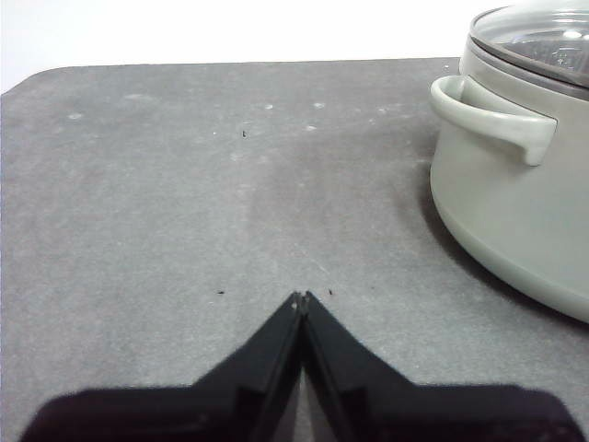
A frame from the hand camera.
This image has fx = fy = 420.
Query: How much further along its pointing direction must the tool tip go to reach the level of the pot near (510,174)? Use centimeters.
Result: The pot near (510,174): 10.8cm.
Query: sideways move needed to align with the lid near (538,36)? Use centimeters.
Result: I'd say 18.0cm to the right.
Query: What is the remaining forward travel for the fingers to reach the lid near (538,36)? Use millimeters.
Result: 232mm from the fingertips.
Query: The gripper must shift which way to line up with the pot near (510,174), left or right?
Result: My answer: right.
